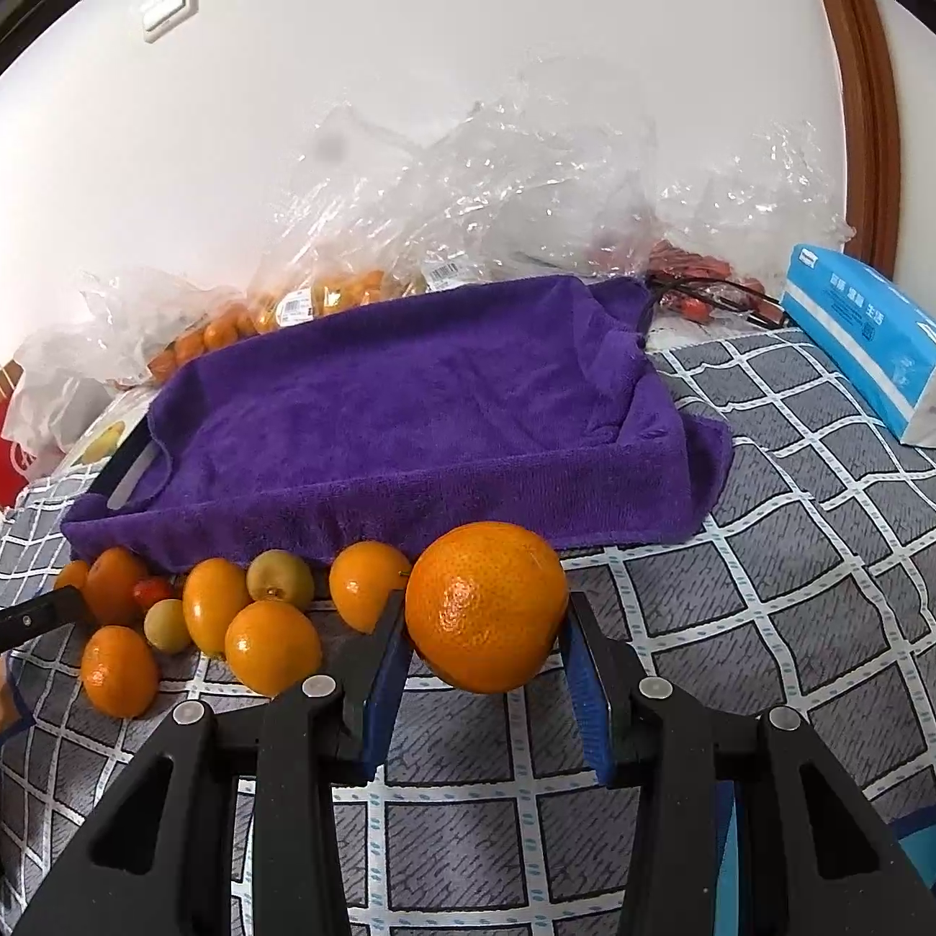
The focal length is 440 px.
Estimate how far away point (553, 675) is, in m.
0.126
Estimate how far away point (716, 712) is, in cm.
6.7
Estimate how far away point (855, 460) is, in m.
0.152
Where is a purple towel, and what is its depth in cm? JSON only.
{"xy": [405, 420], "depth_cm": 23.6}
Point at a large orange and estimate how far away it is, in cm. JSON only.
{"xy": [488, 586], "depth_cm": 9.0}
